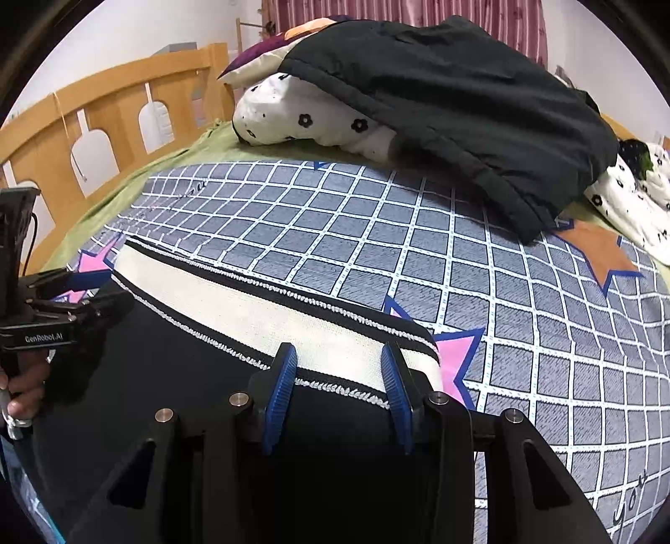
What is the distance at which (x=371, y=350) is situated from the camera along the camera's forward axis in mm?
127

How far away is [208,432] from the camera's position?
6.1cm

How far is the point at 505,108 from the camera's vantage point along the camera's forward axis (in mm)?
200

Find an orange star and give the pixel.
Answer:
[599,251]

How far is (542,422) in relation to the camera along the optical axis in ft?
0.381

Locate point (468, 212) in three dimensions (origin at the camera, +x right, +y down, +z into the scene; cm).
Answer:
(15.3, -8.7, 27.1)

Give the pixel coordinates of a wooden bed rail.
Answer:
(105, 113)

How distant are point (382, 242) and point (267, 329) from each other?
150 mm

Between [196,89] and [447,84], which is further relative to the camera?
[196,89]

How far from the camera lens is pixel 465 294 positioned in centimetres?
19.5

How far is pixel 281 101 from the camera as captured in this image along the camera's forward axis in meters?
0.365

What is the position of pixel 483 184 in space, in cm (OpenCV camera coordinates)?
(14.9, -10.5, 22.4)

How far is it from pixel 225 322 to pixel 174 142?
2.822 feet

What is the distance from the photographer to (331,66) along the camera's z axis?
26.6 cm

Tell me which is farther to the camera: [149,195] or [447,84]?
[149,195]

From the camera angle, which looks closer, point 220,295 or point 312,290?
point 220,295

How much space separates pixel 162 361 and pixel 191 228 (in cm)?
21.5

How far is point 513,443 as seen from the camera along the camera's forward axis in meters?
0.054

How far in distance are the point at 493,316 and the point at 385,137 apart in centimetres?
31.8
